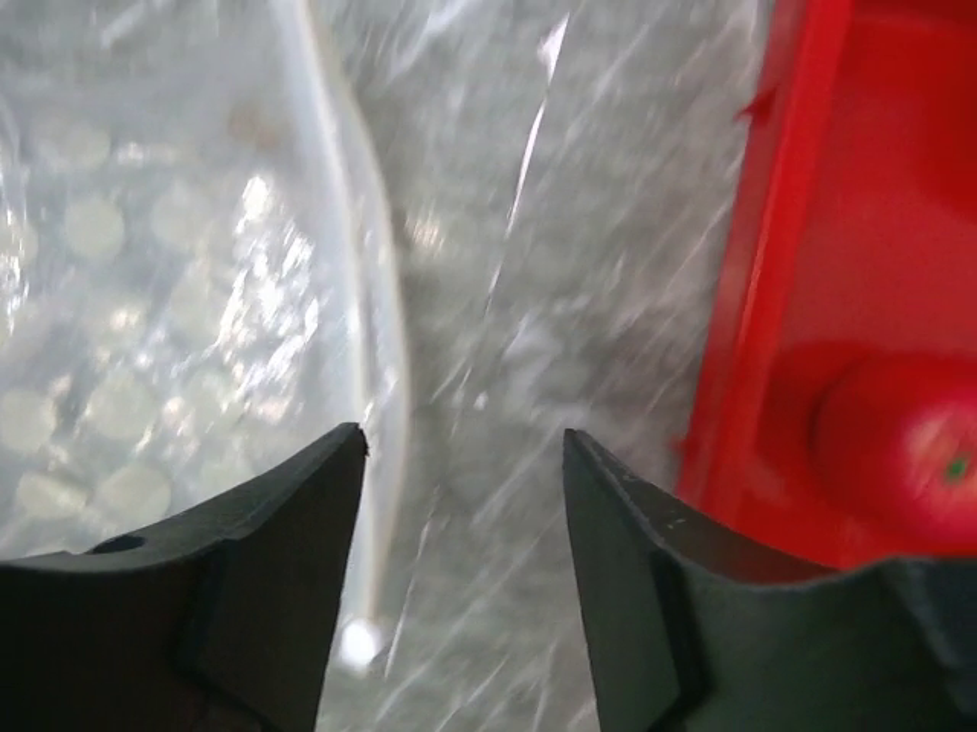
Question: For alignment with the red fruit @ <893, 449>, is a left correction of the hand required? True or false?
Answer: False

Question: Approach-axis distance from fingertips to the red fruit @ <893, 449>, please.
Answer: 0.037m

